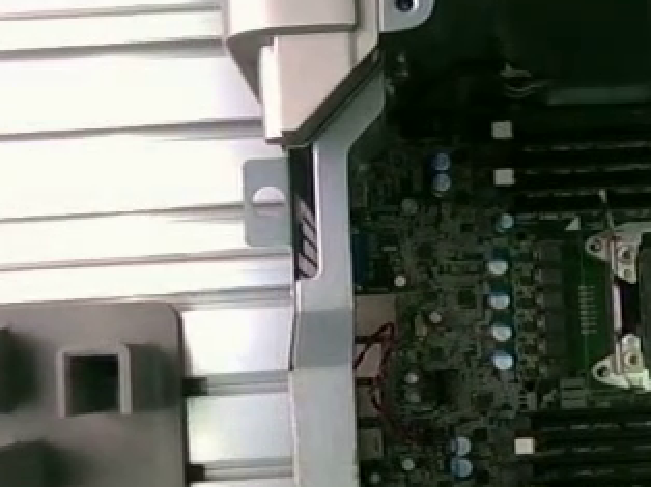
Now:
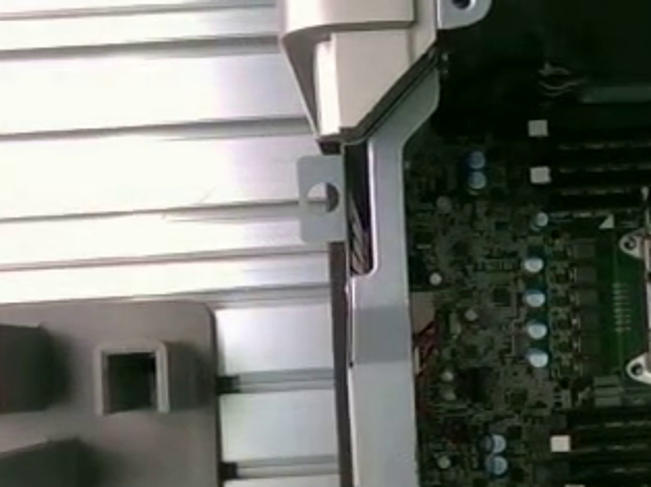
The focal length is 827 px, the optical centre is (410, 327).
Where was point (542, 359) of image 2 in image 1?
[507, 361]
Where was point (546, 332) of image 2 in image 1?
[511, 334]
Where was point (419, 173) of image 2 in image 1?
[384, 175]
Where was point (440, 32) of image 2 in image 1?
[382, 35]
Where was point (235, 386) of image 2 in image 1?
[202, 388]
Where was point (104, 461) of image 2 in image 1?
[70, 462]
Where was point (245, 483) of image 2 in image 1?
[212, 485]
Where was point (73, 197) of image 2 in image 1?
[40, 199]
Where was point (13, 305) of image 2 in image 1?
out of view
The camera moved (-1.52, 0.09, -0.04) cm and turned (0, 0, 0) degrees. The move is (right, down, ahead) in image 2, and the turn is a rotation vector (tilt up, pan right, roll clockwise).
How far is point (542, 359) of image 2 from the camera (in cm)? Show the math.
Same point in image 1: (507, 361)
Lens distortion: small
Without the rotation = (507, 361) rotated by (0, 0, 0) degrees = (507, 361)
Shift in x = 507 - 542 = -35 px
Pixels from centre = 507 - 410 = 97 px
Depth = (focal length × move right - pixels from centre × move ahead) / shift = (827 × (-1.52) - 97 × (-0.04)) / (-35) = (-1257.04 - (-3.88)) / (-35) = -1253.16 / (-35) = 35.8 cm
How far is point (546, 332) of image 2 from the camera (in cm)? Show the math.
Same point in image 1: (511, 334)
Lens distortion: small
Without the rotation = (511, 334) rotated by (0, 0, 0) degrees = (511, 334)
Shift in x = 511 - 546 = -35 px
Pixels from centre = 511 - 410 = 101 px
Depth = (focal length × move right - pixels from centre × move ahead) / shift = (827 × (-1.52) - 101 × (-0.04)) / (-35) = (-1257.04 - (-4.04)) / (-35) = -1253 / (-35) = 35.8 cm
